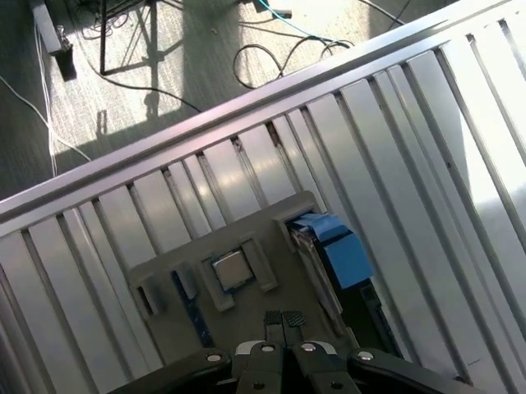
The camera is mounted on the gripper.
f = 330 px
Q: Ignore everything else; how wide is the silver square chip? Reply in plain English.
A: About 3.1 cm, judging by the image.
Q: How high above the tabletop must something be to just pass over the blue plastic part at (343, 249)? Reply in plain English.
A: It reaches 16.5 cm.
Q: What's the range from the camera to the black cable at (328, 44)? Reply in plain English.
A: Estimated at 120.7 cm.
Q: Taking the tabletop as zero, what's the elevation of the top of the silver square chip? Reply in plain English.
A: Its top is 2.2 cm up.
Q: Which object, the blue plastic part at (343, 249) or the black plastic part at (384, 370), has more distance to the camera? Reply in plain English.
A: The blue plastic part lies farther out.
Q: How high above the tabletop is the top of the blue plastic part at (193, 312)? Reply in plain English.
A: Its top is 3.2 cm up.
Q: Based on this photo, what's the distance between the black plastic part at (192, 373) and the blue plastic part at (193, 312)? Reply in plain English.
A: 22.8 cm or so.
